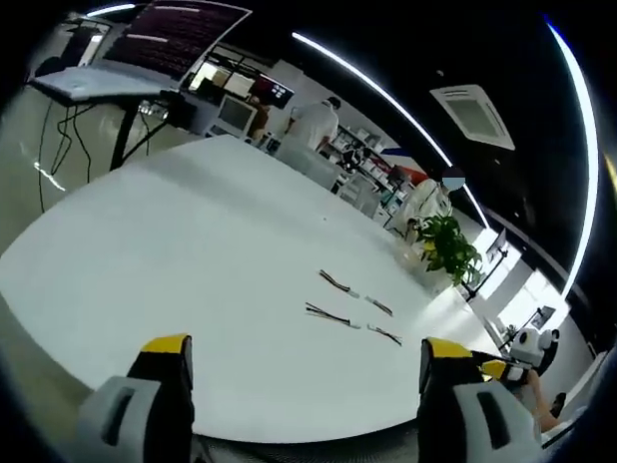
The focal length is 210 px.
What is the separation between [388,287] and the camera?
21.08 inches

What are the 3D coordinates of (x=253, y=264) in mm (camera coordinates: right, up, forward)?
(-78, -47, 288)

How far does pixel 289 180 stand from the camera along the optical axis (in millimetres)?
887

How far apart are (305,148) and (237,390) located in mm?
1394

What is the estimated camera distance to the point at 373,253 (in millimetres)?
720

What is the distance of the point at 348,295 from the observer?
37.3 centimetres

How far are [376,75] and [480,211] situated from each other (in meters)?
4.360

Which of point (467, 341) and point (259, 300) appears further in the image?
point (467, 341)

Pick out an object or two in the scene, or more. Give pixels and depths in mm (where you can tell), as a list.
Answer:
- potted plant (447,242): 760 mm
- white table (143,252): 179 mm
- monitor (173,38)

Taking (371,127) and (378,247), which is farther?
(371,127)

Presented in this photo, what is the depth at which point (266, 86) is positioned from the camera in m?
2.686

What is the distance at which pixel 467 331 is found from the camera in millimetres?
705

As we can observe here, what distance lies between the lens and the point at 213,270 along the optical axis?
0.756 ft

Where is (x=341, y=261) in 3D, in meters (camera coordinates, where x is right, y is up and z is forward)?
(0.078, -0.071, 0.487)

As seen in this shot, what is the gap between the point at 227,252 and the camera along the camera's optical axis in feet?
0.894

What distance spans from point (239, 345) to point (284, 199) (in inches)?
19.19

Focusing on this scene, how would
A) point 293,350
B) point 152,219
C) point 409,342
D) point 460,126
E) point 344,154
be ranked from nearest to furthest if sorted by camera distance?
point 293,350 → point 152,219 → point 409,342 → point 460,126 → point 344,154

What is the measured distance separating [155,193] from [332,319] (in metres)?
0.341
